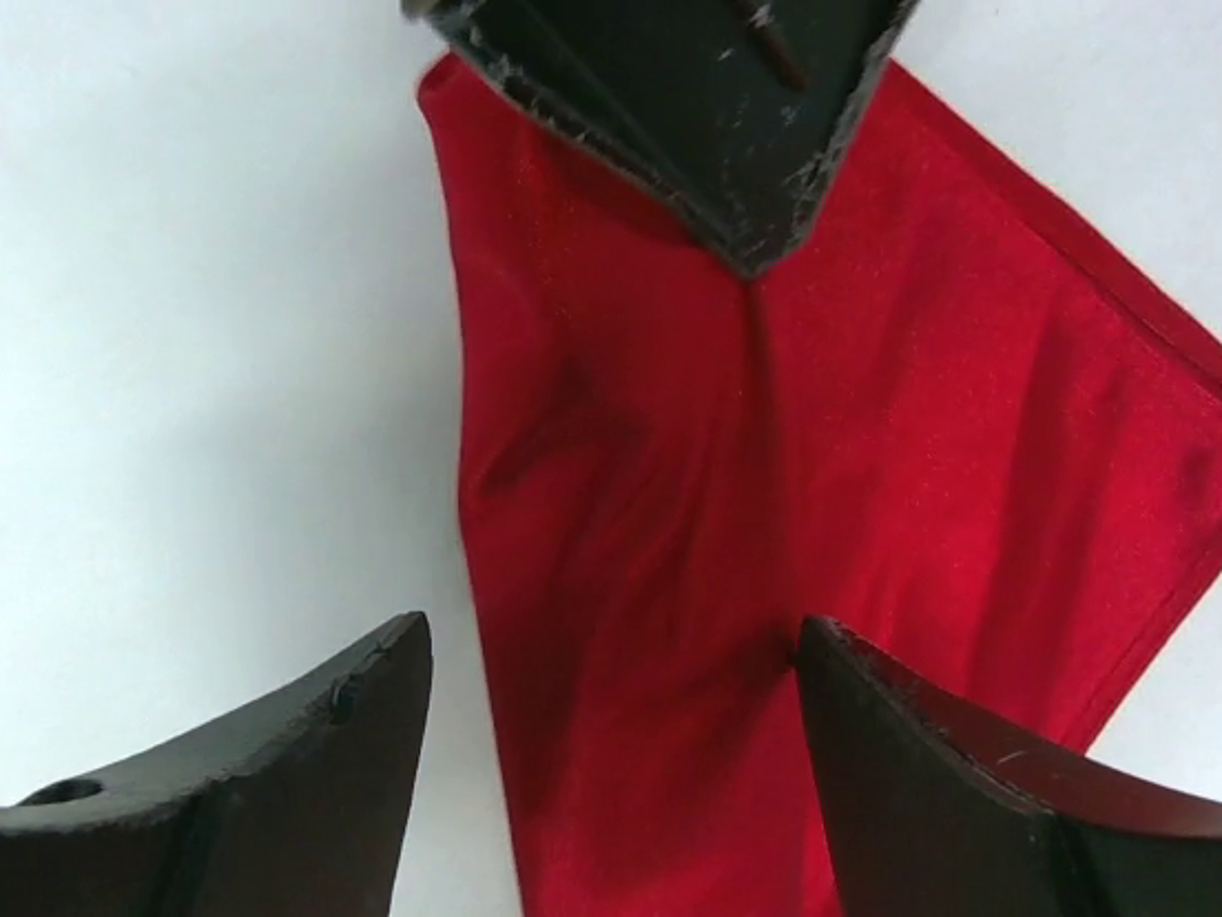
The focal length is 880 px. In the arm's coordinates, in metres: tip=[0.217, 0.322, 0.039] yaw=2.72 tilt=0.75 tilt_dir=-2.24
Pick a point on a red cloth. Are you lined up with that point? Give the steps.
Red cloth: pixel (950, 437)
Where the gripper would land if it went straight down: (580, 602)
Error right in the image ≈ 0.080 m
Error up in the image ≈ 0.030 m
Image right, in the arm's axes = (cos(yaw), sin(yaw)) = (cos(2.72), sin(2.72)) = (-0.912, 0.409)
Image up, in the arm's axes = (-sin(yaw), cos(yaw)) = (-0.409, -0.912)
Move = error right × image right + error up × image up = 0.080 × (-0.912, 0.409) + 0.030 × (-0.409, -0.912) = (-0.085, 0.005) m
Target = tip + move = (0.217, 0.322) + (-0.085, 0.005) = (0.132, 0.327) m
Length of the move = √((-0.085)² + 0.005²) = 0.085 m
Lined up (within 0.02 m)? 0.085 ≥ 0.02, so no
